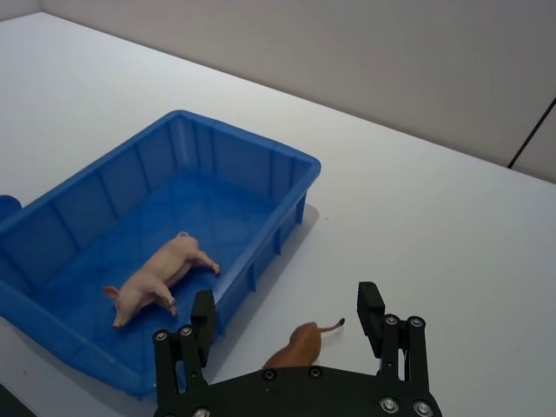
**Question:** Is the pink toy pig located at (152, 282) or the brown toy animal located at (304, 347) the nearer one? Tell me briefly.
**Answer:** The brown toy animal is nearer the lens.

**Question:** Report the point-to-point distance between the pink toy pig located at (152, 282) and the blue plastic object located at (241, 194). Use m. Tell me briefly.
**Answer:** About 0.151 metres, straight-line.

